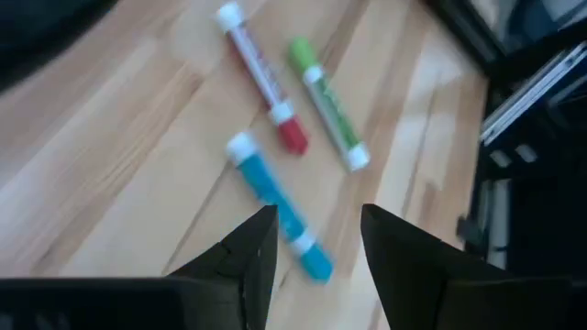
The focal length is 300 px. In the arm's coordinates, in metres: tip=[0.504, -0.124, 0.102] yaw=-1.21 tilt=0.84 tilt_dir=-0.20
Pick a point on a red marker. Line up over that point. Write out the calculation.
Red marker: at (229, 15)
Where the gripper would land: (227, 242)
Error right in the picture: about -0.022 m
Error up in the picture: about 0.157 m
Picture right, in the arm's axes = (cos(yaw), sin(yaw)) = (cos(-1.21), sin(-1.21)) = (0.353, -0.936)
Picture up, in the arm's axes = (-sin(yaw), cos(yaw)) = (0.936, 0.353)
Move = error right * picture right + error up * picture up = -0.022 * (0.353, -0.936) + 0.157 * (0.936, 0.353) = (0.139, 0.076) m
Target = tip + move = (0.504, -0.124) + (0.139, 0.076) = (0.643, -0.048) m
Length of the move = sqrt(0.139^2 + 0.076^2) = 0.158 m
Lined up to begin with (within 0.02 m)? 0.158 >= 0.02, so no
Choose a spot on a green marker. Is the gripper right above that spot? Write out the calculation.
Green marker: at (353, 150)
Where the gripper would land: (227, 242)
Error right in the picture: about 0.097 m
Error up in the picture: about 0.080 m
Picture right, in the arm's axes = (cos(yaw), sin(yaw)) = (cos(-1.21), sin(-1.21)) = (0.353, -0.936)
Picture up, in the arm's axes = (-sin(yaw), cos(yaw)) = (0.936, 0.353)
Move = error right * picture right + error up * picture up = 0.097 * (0.353, -0.936) + 0.080 * (0.936, 0.353) = (0.109, -0.063) m
Target = tip + move = (0.504, -0.124) + (0.109, -0.063) = (0.613, -0.187) m
Length of the move = sqrt(0.109^2 + (-0.063)^2) = 0.126 m
Lined up (within 0.02 m)? 0.126 >= 0.02, so no
